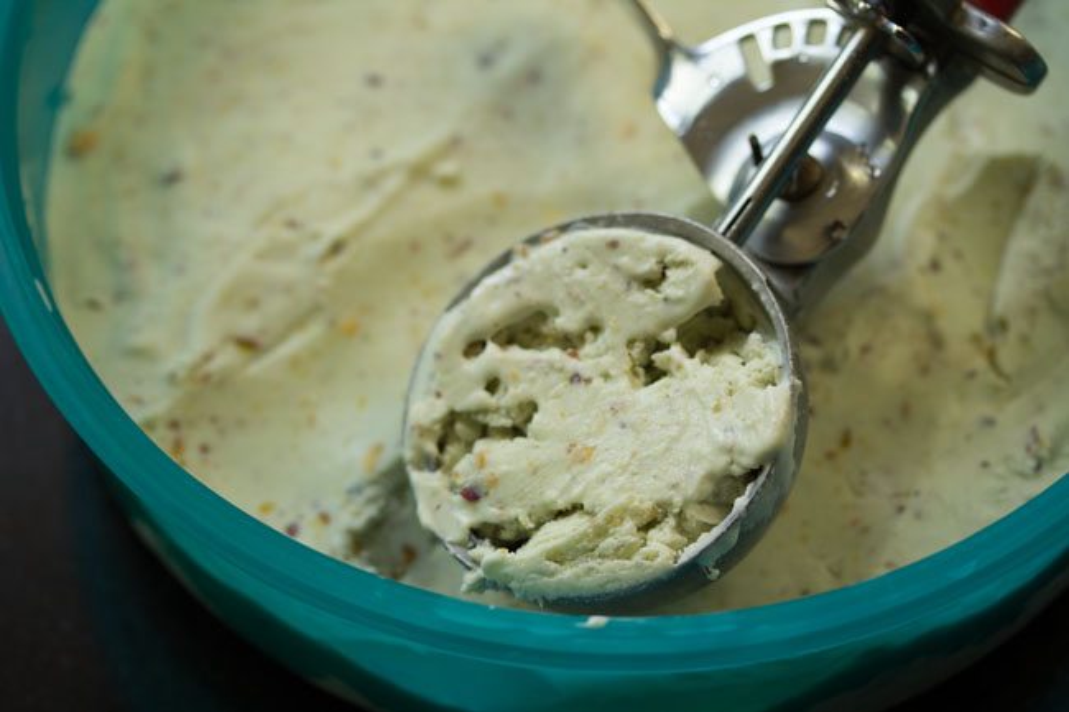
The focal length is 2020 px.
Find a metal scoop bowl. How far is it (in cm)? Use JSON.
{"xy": [758, 482], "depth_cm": 27.0}
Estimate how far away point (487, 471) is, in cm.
28.2
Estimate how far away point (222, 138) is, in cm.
35.0
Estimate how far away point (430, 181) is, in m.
0.345
